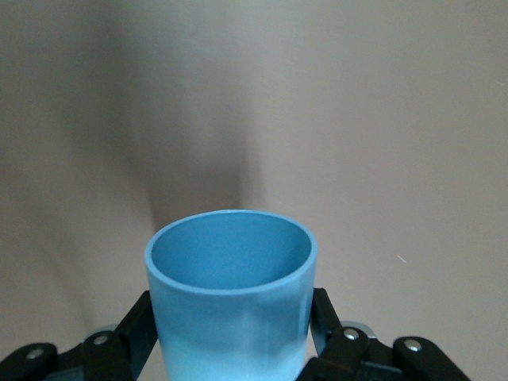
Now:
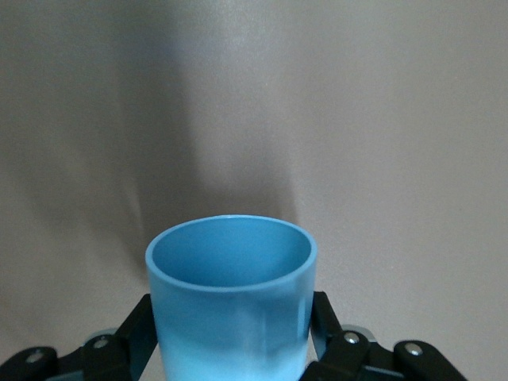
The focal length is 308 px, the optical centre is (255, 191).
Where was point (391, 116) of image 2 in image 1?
[286, 113]
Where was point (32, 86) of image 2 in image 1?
[23, 82]
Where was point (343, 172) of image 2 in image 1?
[249, 153]
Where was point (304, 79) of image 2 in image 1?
[220, 85]
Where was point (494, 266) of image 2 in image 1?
[373, 233]
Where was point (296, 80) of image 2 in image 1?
[214, 85]
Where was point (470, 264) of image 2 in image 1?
[353, 230]
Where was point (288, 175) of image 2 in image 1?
[207, 153]
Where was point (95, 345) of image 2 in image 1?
on the gripper
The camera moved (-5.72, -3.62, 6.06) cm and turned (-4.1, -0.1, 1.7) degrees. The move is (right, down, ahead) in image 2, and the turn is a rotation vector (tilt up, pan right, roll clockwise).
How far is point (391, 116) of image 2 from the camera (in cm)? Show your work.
Same point in image 1: (286, 113)
Lens distortion: small
With the camera's turn undone = (286, 113) rotated by (4.1, 0.1, -1.7) degrees = (284, 88)
Shift in x = 284 - 391 = -107 px
Pixels from centre = 284 - 255 = 29 px
Depth = (focal length · move right - pixels from centre · move ahead) / shift = (308 · (-5.72) - 29 · 6.06) / (-107) = (-1761.76 - 175.74) / (-107) = -1937.5 / (-107) = 18.1 cm
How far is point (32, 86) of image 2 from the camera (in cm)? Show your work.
Same point in image 1: (23, 82)
Lens distortion: small
With the camera's turn undone = (23, 82) rotated by (4.1, 0.1, -1.7) degrees = (14, 64)
Shift in y = 64 - 86 = -22 px
Pixels from centre = 64 - 191 = -127 px
Depth = (focal length · move down - pixels from centre · move ahead) / shift = (308 · (-3.62) - (-127) · 6.06) / (-22) = (-1114.96 - (-769.62)) / (-22) = -345.34 / (-22) = 15.7 cm
